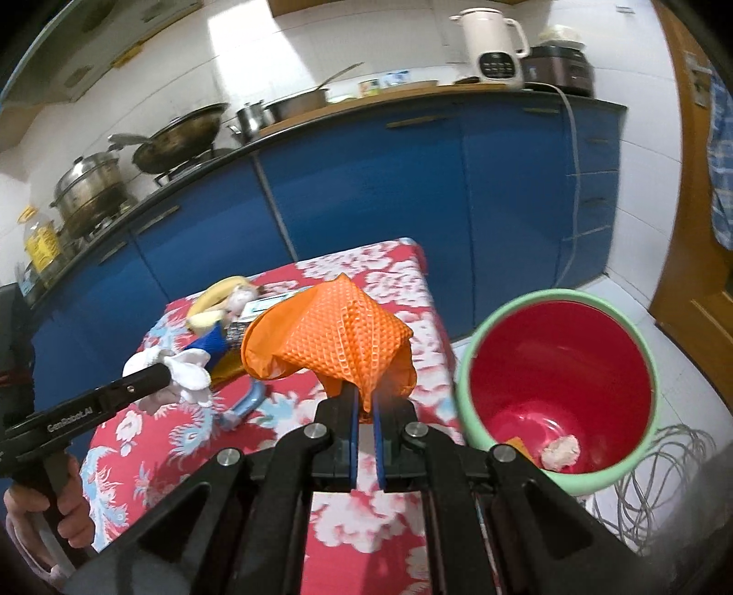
The spot at pixel (x=231, y=99) vs the white scrap seen at (x=562, y=450), which is nearer the lens? Answer: the white scrap seen at (x=562, y=450)
Camera distance of the spot at pixel (x=196, y=415)? Answer: 27.9 centimetres
the depth at the spot at pixel (x=375, y=98)? Answer: 47.0 centimetres
Which has more distance from the camera: the spot at pixel (x=438, y=386) or the spot at pixel (x=259, y=82)? Answer: the spot at pixel (x=259, y=82)
Depth to the spot at pixel (x=407, y=294), please. Answer: 36.2 centimetres
